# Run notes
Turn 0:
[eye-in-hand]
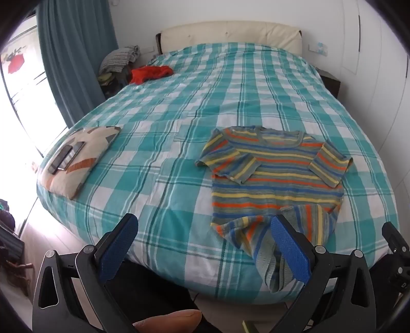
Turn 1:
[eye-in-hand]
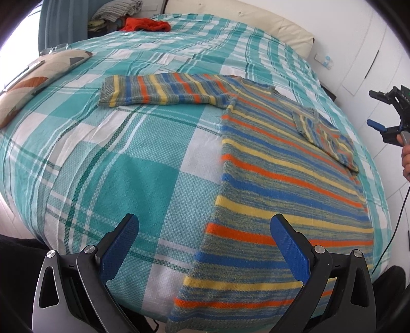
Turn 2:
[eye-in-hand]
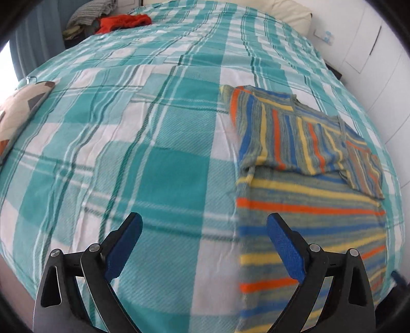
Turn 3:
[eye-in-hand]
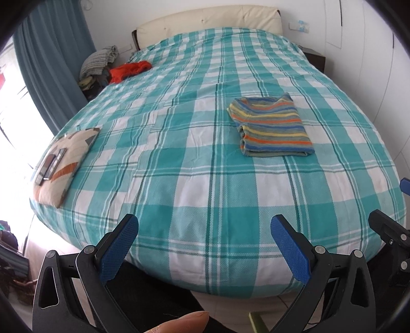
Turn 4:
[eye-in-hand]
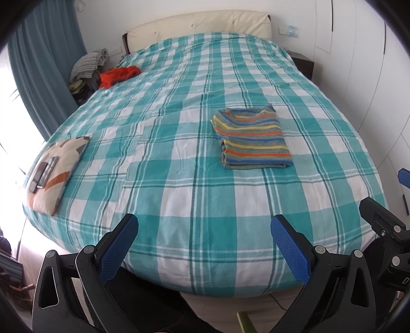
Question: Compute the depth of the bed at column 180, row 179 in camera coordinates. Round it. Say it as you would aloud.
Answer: Forty centimetres

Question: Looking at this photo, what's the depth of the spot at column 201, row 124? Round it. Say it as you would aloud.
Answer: Fifty-three centimetres

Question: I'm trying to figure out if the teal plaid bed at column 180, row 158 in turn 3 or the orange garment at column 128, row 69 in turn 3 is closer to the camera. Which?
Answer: The teal plaid bed

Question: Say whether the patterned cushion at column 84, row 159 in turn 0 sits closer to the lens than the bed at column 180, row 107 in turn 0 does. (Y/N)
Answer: Y

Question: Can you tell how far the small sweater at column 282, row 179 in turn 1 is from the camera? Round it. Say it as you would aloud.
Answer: Nineteen centimetres

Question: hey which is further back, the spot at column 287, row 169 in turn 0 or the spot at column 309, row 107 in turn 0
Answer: The spot at column 309, row 107 in turn 0

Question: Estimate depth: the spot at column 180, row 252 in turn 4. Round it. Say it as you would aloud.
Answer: Thirty centimetres

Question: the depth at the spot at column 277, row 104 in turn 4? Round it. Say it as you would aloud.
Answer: Fifty-six centimetres

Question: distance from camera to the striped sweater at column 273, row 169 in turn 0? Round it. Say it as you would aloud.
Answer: Forty-one centimetres

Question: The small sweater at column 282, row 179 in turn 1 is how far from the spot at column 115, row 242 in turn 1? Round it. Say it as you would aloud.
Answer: Nineteen centimetres

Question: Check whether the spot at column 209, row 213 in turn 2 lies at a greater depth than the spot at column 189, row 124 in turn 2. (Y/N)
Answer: N

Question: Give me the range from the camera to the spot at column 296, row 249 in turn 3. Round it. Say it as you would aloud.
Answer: Seven centimetres

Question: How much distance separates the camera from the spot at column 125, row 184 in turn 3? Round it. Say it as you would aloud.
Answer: Thirty-eight centimetres

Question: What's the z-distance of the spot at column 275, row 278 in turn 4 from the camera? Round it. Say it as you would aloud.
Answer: Twenty-five centimetres

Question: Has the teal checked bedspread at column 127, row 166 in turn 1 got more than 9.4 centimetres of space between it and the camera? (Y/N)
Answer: Y

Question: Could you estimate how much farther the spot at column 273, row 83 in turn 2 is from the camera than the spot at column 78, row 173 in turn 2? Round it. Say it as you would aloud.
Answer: Sixteen centimetres

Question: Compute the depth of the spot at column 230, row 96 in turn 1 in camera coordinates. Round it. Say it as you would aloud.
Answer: Twenty-eight centimetres

